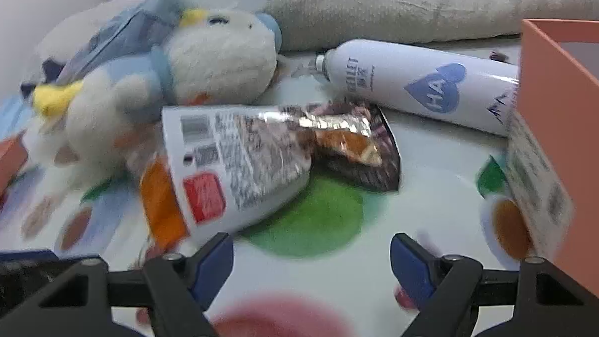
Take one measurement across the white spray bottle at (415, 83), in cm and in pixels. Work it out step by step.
Physical size ≈ 5.5 cm
Edges: (408, 112), (424, 48)
Apparent size = √((424 − 408)² + (112 − 48)²) = 66 px
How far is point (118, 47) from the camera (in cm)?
30.5
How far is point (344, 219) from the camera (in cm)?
23.7
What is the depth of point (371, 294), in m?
0.190
